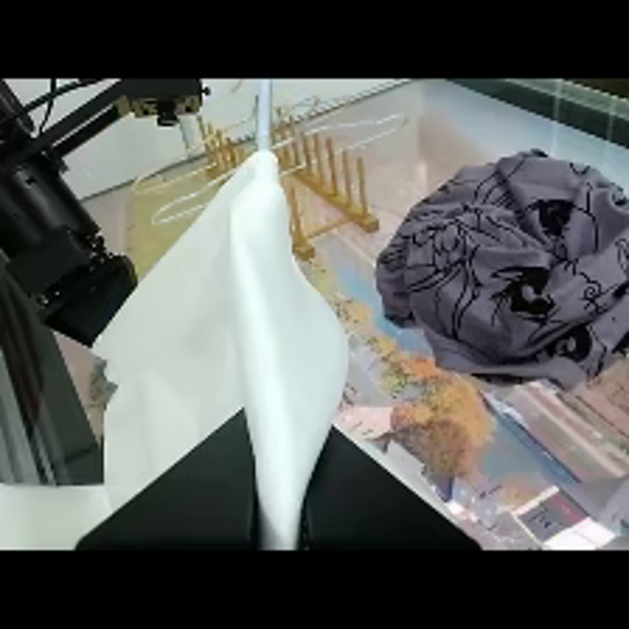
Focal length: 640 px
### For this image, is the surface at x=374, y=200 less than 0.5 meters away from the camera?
Nope.

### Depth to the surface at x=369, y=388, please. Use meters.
Around 0.661 meters.

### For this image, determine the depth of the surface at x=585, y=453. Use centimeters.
56.0 centimeters, roughly.

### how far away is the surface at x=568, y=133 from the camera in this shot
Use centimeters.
Its depth is about 104.8 centimeters.

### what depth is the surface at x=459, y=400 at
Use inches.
The surface at x=459, y=400 sits about 24.8 inches away.

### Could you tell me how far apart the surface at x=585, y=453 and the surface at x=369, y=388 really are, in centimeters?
Around 20.6 centimeters.

